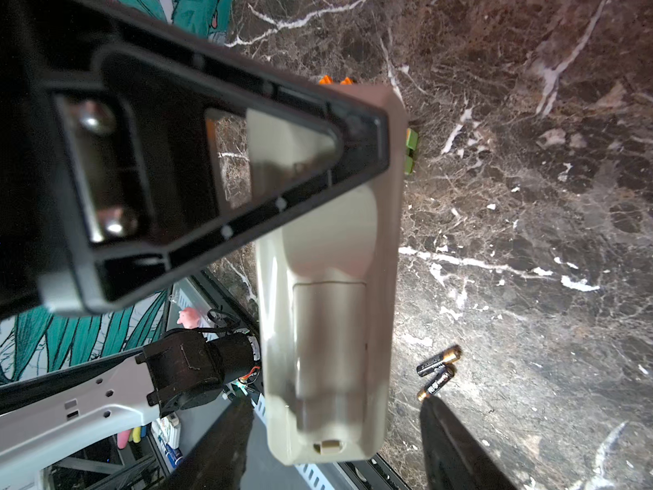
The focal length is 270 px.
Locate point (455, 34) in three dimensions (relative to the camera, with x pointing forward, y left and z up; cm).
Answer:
(24.4, -11.4, 17.2)

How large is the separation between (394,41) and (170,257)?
12.04 inches

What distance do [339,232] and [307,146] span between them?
0.98 inches

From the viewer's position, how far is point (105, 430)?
277 mm

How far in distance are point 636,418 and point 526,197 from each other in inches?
6.20

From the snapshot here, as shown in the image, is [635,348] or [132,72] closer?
[132,72]

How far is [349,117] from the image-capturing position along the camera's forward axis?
0.234 feet

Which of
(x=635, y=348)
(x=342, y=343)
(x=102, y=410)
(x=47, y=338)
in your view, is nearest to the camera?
(x=342, y=343)

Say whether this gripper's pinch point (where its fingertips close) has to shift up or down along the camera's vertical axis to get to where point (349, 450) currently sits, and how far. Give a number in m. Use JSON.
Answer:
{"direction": "down", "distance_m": 0.019}

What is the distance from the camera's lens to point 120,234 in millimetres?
65

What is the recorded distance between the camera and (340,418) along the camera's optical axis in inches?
3.80

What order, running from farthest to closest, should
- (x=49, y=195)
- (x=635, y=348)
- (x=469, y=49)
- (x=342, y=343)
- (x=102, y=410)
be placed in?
(x=102, y=410), (x=469, y=49), (x=635, y=348), (x=342, y=343), (x=49, y=195)

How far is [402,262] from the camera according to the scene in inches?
11.01

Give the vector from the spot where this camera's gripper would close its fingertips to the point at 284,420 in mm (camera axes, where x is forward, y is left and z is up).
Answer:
(8, 17, -8)

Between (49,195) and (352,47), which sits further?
(352,47)

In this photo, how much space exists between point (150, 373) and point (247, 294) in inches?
6.58

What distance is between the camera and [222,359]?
37.7 cm

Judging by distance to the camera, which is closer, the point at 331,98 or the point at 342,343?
the point at 331,98

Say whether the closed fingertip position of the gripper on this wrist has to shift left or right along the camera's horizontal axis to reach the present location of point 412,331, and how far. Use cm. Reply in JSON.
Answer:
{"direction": "right", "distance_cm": 8.6}

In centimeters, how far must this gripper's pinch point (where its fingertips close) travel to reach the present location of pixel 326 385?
0.9

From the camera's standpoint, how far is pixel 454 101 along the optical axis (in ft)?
0.802

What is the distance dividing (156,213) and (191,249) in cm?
1.2

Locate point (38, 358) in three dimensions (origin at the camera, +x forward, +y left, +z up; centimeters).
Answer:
(52.6, 54.2, -20.0)

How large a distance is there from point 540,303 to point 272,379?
0.216 meters

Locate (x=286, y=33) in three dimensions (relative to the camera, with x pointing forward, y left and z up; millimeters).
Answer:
(378, 53, 264)

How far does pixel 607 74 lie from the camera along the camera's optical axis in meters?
0.183

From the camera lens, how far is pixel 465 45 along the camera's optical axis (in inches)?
9.38
